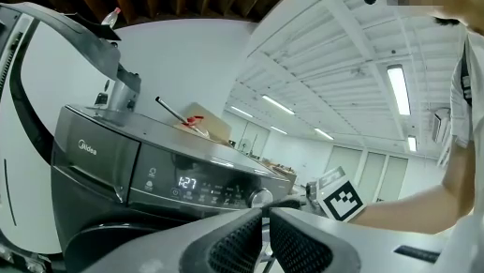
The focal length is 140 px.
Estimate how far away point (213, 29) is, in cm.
138.6
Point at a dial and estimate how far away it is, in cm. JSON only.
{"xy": [260, 197], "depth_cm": 32.8}
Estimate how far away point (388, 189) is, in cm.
361.6
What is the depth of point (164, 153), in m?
0.23
